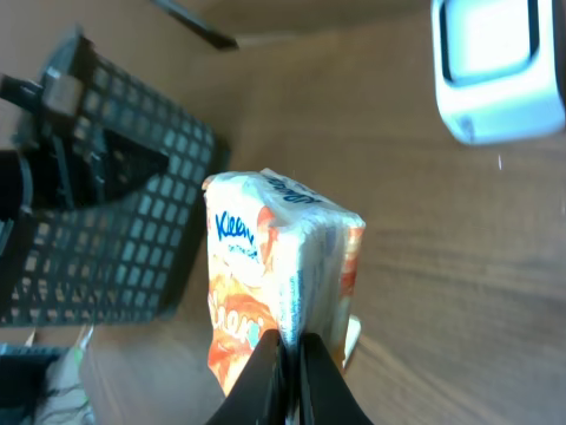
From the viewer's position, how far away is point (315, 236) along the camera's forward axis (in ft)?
0.292

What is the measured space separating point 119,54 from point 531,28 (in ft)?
2.696

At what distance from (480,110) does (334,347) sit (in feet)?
0.887

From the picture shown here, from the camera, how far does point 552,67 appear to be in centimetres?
25.9

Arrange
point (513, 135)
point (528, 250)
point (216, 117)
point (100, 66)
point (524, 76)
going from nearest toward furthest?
point (524, 76) → point (528, 250) → point (513, 135) → point (100, 66) → point (216, 117)

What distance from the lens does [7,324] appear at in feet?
1.614

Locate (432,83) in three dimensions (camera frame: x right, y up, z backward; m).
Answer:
(0.162, 0.140, -0.407)

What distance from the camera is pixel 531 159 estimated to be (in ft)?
1.020

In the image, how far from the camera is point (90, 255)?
1.764ft

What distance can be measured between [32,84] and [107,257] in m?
0.270

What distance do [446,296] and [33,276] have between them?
1.607 feet

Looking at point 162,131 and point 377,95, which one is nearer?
point 377,95

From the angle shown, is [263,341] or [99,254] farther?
[99,254]

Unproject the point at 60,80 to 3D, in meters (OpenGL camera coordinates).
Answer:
(-0.208, 0.123, -0.364)

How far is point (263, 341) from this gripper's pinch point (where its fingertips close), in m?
0.013

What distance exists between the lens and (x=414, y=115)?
41.2 cm

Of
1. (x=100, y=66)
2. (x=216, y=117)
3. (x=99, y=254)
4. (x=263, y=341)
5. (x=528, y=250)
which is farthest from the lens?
(x=216, y=117)

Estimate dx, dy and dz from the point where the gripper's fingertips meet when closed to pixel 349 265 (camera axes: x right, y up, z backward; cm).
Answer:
(1.5, 2.0, -0.9)

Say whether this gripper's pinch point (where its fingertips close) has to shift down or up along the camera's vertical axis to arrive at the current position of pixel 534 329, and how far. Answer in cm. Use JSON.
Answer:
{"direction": "down", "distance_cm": 5.3}

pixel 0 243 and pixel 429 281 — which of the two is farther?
pixel 0 243

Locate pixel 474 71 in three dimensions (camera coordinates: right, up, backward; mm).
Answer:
(153, 112, -297)

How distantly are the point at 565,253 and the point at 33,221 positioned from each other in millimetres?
557

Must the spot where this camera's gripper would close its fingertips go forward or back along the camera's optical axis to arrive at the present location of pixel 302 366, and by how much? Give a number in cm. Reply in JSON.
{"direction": "back", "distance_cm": 1.7}

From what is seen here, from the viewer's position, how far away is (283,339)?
86 mm

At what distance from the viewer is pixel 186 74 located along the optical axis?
93.8 centimetres

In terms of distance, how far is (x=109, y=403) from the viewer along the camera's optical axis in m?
0.737

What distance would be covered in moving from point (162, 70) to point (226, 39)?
0.181 metres
